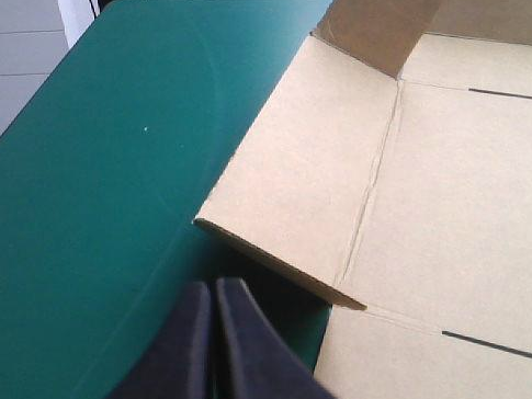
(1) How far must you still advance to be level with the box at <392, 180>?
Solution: Roughly 28.0cm.
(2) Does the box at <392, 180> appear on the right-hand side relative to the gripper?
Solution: Yes.
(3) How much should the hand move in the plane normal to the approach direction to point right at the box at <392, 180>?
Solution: Right: 14.1cm; down: 7.5cm.
